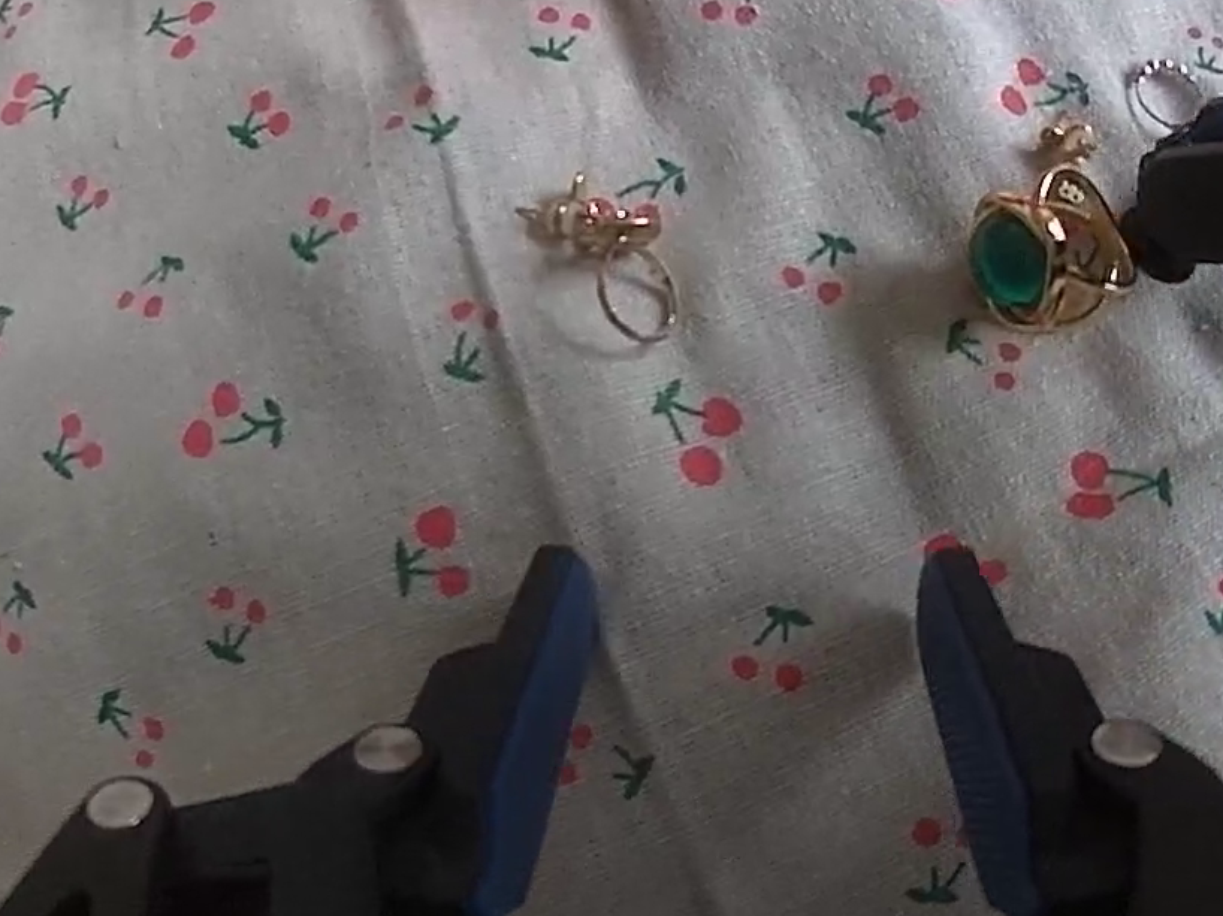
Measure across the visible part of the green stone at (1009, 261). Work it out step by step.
Physical size ≈ 1.6 cm
Edges: (1009, 212), (1009, 311)
Size in the image = 311 − 212 = 99 px
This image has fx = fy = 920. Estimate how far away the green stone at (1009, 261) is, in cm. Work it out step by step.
Depth = focal length × physical size ÷ size in the image = 920 × 1.6 ÷ 99 = 14.9 cm
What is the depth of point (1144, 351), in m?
0.147
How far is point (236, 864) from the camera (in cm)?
6.3
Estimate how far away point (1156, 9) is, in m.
0.170
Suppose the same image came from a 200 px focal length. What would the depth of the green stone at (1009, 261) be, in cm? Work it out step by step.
Depth = focal length × physical size ÷ size in the image = 200 × 1.6 ÷ 99 = 3.2 cm
